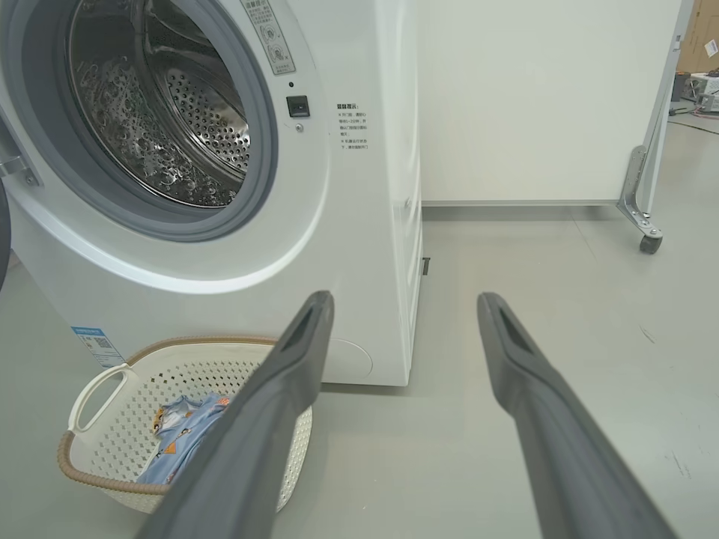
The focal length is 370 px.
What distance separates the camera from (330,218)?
1.396ft

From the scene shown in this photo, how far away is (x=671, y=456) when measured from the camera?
1.515 ft

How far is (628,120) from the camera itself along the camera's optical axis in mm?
827

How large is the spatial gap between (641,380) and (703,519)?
0.214m

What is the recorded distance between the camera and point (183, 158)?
739 millimetres

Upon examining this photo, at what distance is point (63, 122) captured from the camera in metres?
0.459

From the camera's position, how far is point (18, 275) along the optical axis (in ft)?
3.576

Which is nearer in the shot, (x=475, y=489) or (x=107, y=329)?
(x=475, y=489)

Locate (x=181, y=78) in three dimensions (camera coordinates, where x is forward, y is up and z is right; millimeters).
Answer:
(724, 368, -343)

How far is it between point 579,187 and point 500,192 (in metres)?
0.207

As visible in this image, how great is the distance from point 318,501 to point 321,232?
35.2 centimetres

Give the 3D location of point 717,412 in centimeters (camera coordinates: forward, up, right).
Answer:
(50.0, -21.8, 54.2)

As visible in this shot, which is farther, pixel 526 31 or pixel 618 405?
pixel 526 31

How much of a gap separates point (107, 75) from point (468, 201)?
0.826m

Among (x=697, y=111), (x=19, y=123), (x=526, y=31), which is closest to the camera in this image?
(x=19, y=123)

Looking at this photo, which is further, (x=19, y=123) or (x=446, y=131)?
(x=446, y=131)

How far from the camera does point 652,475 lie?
0.446m

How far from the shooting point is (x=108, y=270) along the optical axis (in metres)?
0.532

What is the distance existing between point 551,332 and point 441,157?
1.702 feet

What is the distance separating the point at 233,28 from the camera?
33.6cm

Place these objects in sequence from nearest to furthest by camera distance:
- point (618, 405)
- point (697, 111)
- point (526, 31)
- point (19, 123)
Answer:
point (19, 123)
point (618, 405)
point (526, 31)
point (697, 111)

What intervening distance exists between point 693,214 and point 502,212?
54.8 centimetres

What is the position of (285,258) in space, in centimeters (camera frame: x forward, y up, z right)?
(47.8, 1.4, -9.4)
